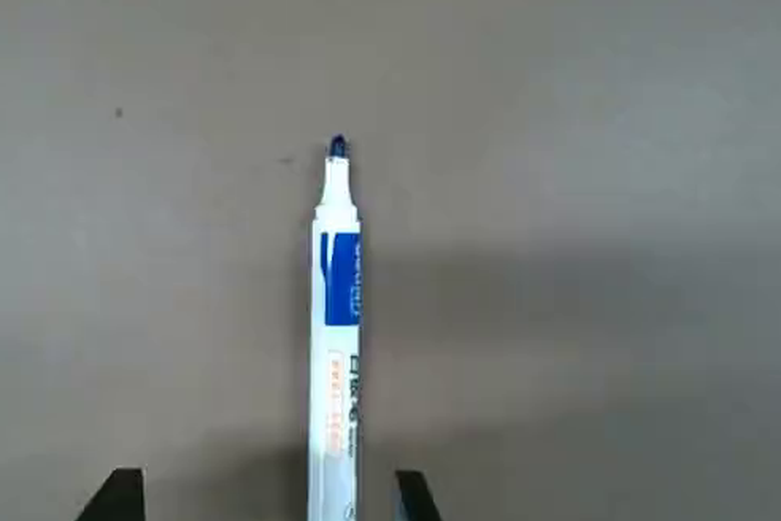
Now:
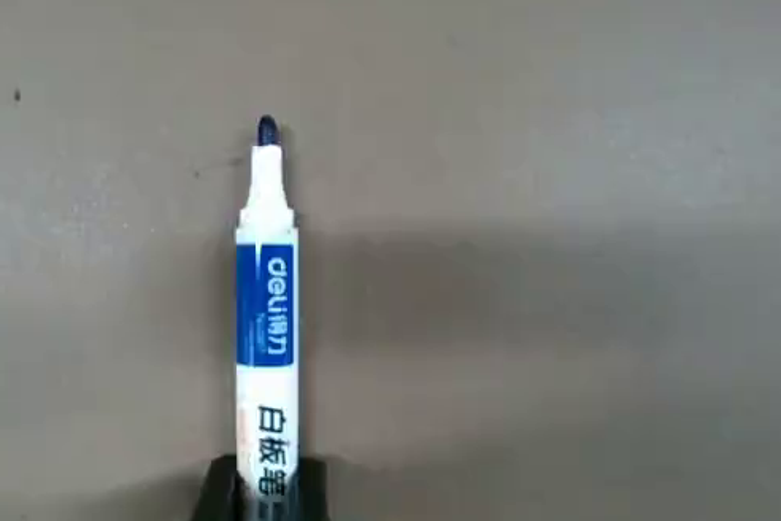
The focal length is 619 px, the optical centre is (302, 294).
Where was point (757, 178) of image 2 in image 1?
[706, 163]
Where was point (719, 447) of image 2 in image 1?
[680, 381]
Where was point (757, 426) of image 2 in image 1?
[711, 364]
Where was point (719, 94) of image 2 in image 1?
[673, 96]
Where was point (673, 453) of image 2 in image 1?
[641, 386]
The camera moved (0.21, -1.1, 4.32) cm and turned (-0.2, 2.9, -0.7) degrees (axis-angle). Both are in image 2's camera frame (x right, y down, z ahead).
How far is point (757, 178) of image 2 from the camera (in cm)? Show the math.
In image 1: (706, 163)
Lens distortion: small
Without the rotation = (706, 163) rotated by (0.2, -2.9, 0.7) degrees = (664, 169)
Disparity in x = 664 - 757 = -93 px
Pixels from centre = 664 - 302 = 362 px
Depth = (focal length * move right - pixels from centre * move ahead) / disparity = (619 * 0.21 - 362 * 4.32) / (-93) = (129.99 - 1563.84) / (-93) = -1433.85 / (-93) = 15.4 cm
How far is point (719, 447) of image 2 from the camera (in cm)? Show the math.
In image 1: (680, 381)
Lens distortion: small
Without the rotation = (680, 381) rotated by (0.2, -2.9, 0.7) degrees = (637, 381)
Disparity in x = 637 - 719 = -82 px
Pixels from centre = 637 - 302 = 335 px
Depth = (focal length * move right - pixels from centre * move ahead) / disparity = (619 * 0.21 - 335 * 4.32) / (-82) = (129.99 - 1447.2) / (-82) = -1317.21 / (-82) = 16.1 cm
